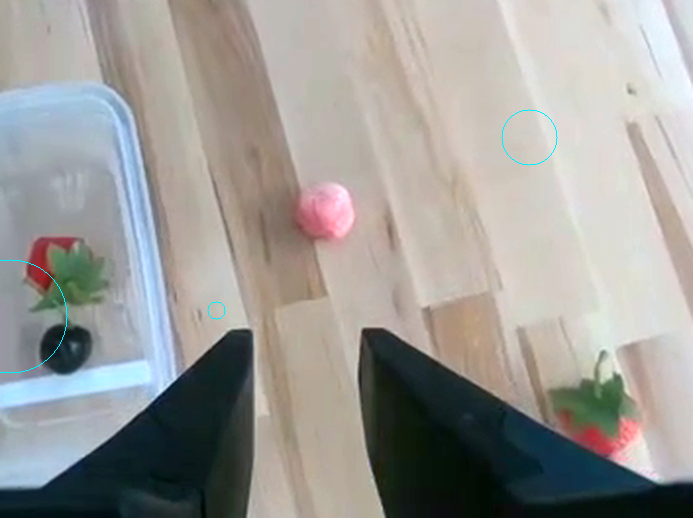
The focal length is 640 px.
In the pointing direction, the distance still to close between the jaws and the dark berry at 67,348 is 0.18 m.
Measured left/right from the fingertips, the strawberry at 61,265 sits 0.10 m left.
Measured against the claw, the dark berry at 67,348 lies left.
